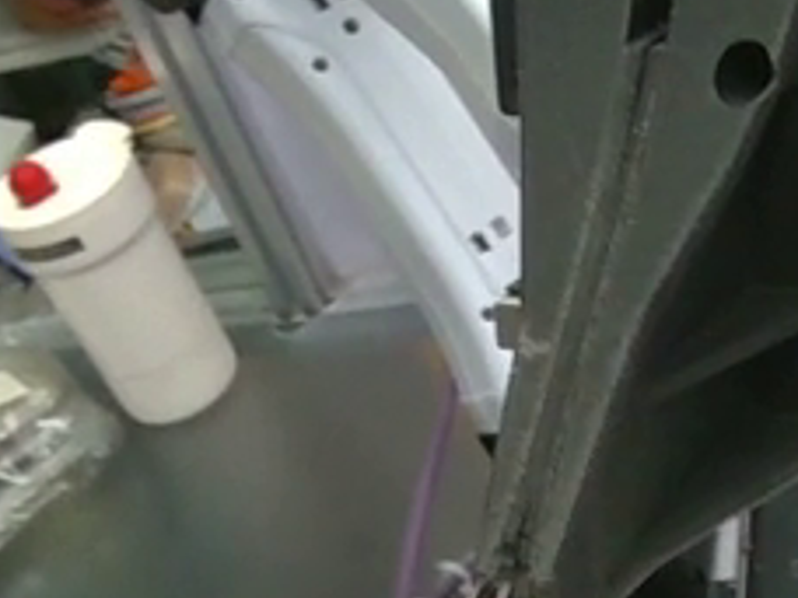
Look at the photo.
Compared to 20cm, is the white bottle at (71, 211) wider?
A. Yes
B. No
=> B. No
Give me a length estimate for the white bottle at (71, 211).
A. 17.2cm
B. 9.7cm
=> A. 17.2cm
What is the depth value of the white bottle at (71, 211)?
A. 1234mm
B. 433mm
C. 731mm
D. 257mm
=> C. 731mm
